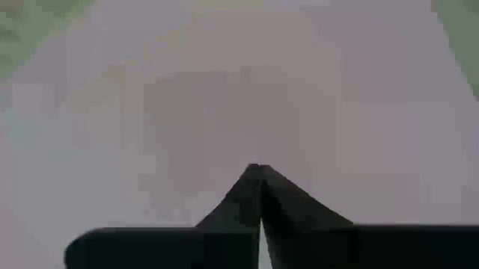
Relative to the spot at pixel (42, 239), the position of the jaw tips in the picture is higher.
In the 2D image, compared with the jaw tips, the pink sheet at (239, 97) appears higher.
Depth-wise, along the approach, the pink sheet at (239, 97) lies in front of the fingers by 29 millimeters.
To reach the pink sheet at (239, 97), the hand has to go left.
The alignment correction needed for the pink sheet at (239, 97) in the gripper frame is 11 millimeters to the left and 30 millimeters up.
